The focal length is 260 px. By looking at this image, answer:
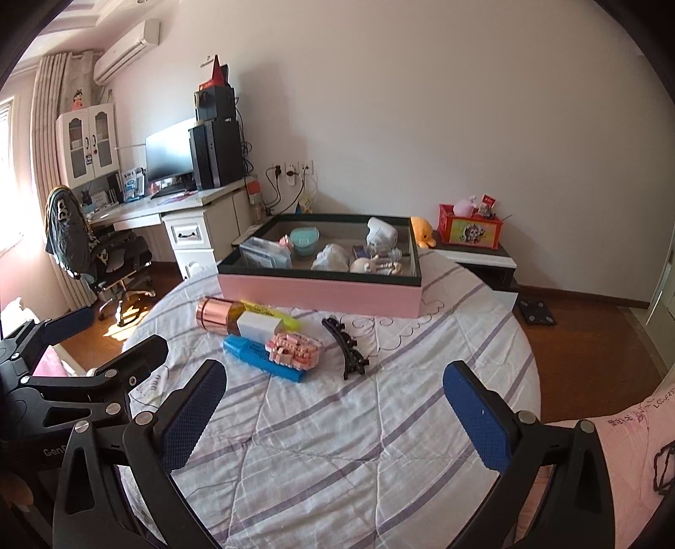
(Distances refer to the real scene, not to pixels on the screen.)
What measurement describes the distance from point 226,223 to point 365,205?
77.1 centimetres

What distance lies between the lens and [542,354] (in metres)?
1.033

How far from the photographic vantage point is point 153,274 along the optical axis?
1.953 metres

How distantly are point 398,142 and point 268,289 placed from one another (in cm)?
124.2

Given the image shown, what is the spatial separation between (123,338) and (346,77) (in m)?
2.079

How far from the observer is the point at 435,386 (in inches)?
8.90

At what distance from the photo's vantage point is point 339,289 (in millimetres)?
318

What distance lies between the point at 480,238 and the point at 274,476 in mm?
1363

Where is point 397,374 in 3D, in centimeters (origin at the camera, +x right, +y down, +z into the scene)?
(6.4, 8.5, 24.4)

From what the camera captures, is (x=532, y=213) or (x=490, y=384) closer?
(x=490, y=384)

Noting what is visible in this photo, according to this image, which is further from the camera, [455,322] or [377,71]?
[377,71]

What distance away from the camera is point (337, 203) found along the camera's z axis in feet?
4.775

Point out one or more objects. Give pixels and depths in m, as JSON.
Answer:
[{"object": "outlying black hair clip", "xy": [346, 349], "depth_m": 0.270}, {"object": "pink box", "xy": [321, 292], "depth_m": 0.326}, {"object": "round table", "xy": [380, 465], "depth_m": 0.167}]

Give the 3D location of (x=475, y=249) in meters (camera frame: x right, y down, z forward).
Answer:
(0.729, -0.202, 1.179)

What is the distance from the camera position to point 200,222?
1070 millimetres

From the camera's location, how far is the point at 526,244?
1306 millimetres

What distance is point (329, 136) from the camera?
4.110ft

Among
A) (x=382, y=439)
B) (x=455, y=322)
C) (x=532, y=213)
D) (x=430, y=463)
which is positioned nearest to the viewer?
(x=430, y=463)
